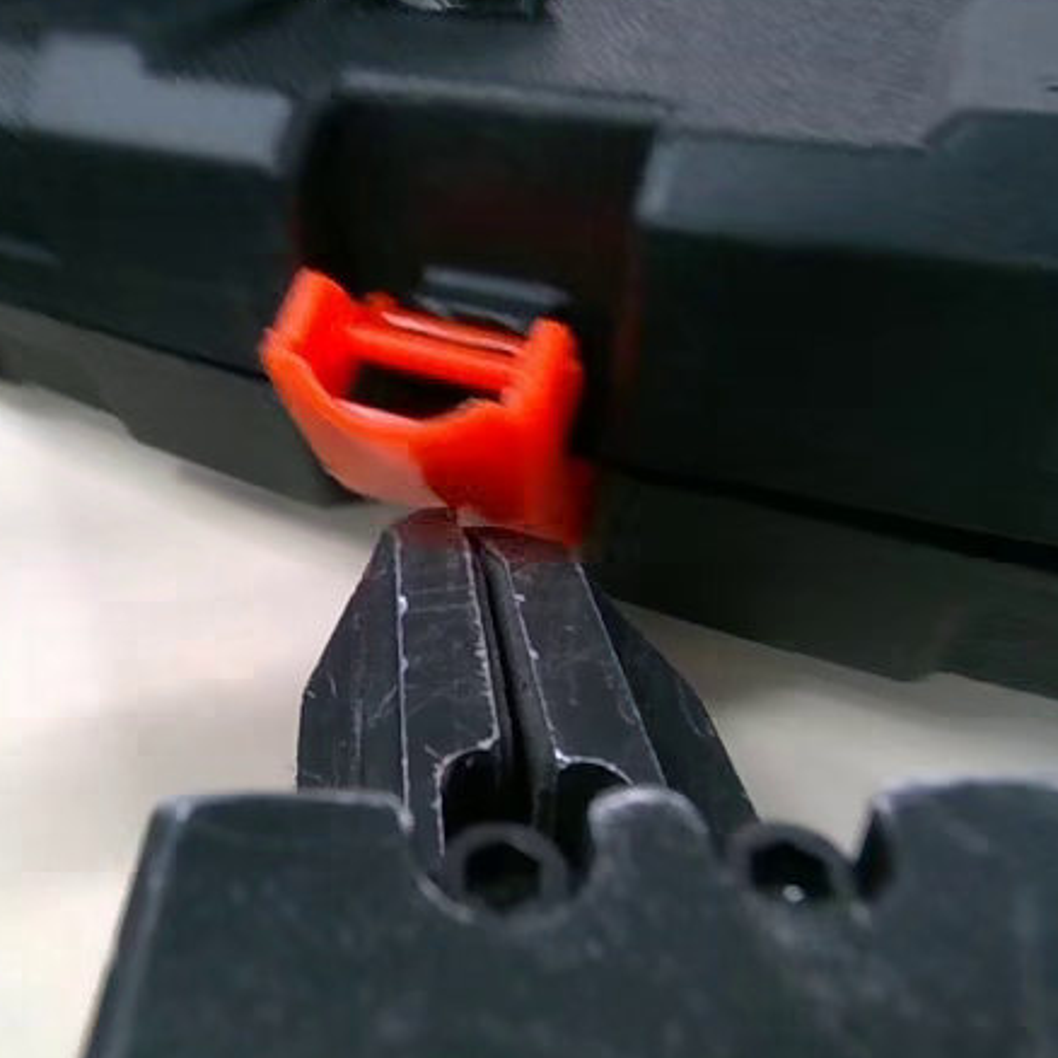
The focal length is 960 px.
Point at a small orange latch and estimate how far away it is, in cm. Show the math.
Position in the image: (474, 440)
Edges: (263, 361), (569, 434)
Apparent size = √((569 − 263)² + (434 − 361)²) = 315 px
True size ≈ 2.8 cm
Distance from the camera = focal length × true size / apparent size = 960 × 2.8 / 315 = 8.5 cm
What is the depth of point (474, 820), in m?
0.062
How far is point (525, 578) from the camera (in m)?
0.081
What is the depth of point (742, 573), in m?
0.099
